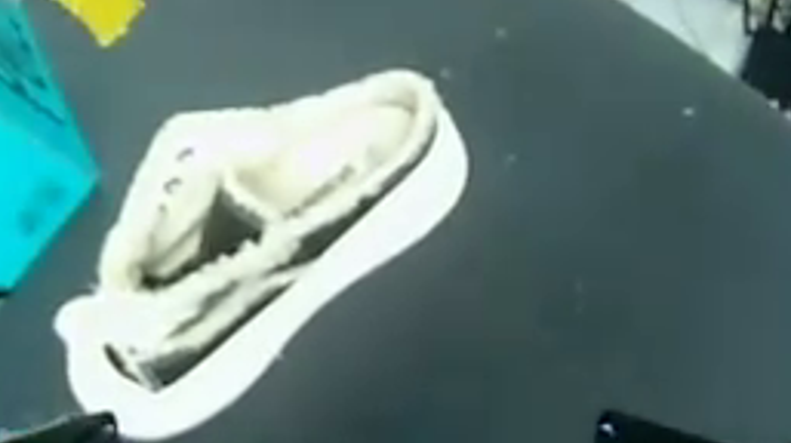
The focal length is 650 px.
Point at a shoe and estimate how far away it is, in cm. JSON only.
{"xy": [256, 213], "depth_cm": 30.4}
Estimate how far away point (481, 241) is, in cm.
32.9
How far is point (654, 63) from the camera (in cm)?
32.8
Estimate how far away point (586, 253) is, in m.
0.302
